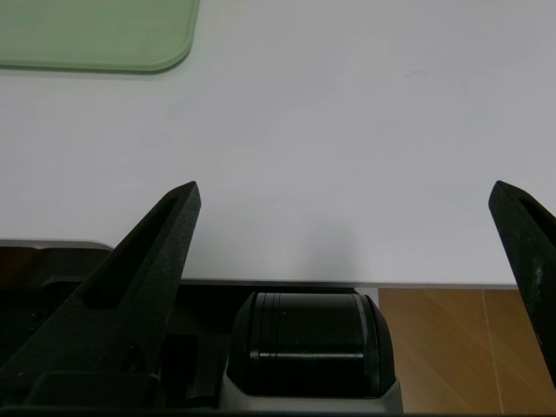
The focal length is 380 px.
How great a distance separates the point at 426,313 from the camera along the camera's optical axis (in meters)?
0.901

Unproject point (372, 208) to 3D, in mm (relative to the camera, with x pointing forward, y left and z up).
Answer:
(274, -70, 0)

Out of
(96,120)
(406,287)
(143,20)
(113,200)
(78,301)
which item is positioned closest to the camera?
(78,301)

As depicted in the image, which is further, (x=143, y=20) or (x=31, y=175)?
(x=143, y=20)

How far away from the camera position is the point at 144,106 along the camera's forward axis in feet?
1.024

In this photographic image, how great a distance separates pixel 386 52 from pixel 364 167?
121mm

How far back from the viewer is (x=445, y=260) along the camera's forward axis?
0.257 m

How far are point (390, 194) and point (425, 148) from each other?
0.052 meters

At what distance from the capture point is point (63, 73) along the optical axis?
1.068ft

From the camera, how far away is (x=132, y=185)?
0.285m

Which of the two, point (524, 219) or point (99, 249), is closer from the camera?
point (524, 219)

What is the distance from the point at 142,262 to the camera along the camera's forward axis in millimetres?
87

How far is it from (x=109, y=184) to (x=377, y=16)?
10.90 inches

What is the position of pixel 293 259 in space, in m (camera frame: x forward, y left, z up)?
(0.260, -0.011, -0.035)

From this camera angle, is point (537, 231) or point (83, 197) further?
point (83, 197)

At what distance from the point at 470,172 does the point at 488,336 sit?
0.774m

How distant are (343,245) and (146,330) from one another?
0.195 meters

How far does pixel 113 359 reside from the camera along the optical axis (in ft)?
0.226

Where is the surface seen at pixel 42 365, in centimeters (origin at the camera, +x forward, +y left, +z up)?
(6.4, 3.8, -2.5)

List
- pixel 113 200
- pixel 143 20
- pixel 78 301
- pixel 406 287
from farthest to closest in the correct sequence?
pixel 143 20 > pixel 113 200 > pixel 406 287 > pixel 78 301

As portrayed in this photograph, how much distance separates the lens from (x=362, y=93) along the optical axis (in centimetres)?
31.5

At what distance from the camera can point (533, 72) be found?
321mm

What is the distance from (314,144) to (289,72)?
0.074 metres
